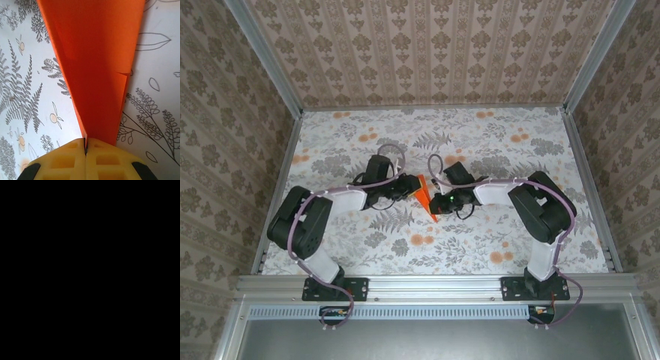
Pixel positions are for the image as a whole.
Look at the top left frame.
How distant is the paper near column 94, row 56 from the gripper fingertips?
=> roughly 5.6 cm
